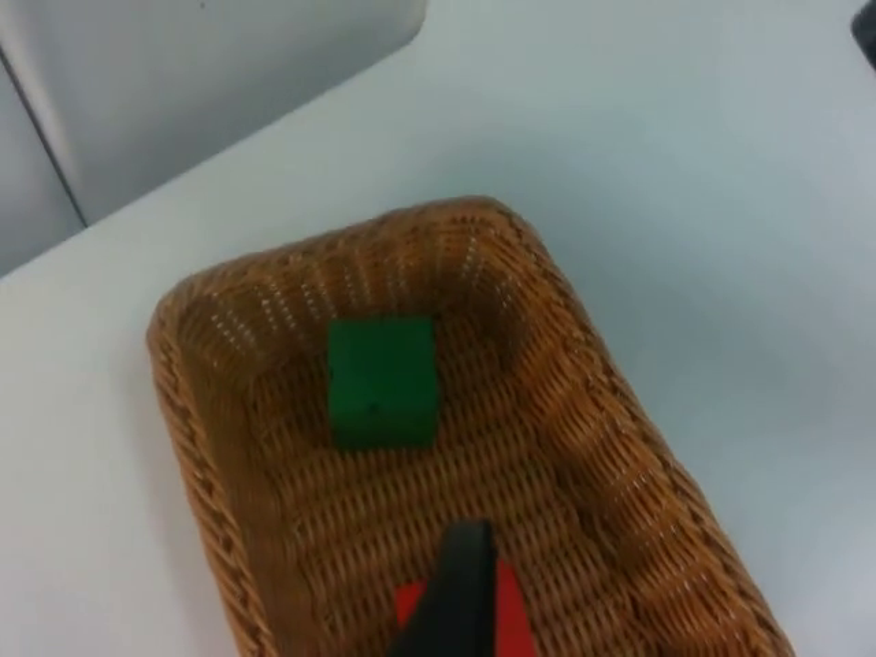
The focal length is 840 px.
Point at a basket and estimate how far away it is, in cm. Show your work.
Position in the image: (615, 452)
Opposite edges: (205, 550), (646, 418)
Span in pixels = sqrt((646 - 205)^2 + (550 - 418)^2) = 460 px
Real span ≈ 19.7 cm
Depth = focal length * real span / span in pixels = 840 * 19.7 / 460 = 36.0 cm
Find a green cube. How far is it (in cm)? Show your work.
Position in the image: (381, 379)
Opposite edges: (383, 318), (383, 446)
Span in pixels = 446 - 318 = 128 px
Real span ≈ 6.3 cm
Depth = focal length * real span / span in pixels = 840 * 6.3 / 128 = 41.3 cm
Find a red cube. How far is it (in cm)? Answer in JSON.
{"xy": [511, 616], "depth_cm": 33.2}
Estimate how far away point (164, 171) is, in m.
0.545
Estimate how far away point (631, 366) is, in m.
0.465
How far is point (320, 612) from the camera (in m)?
0.378
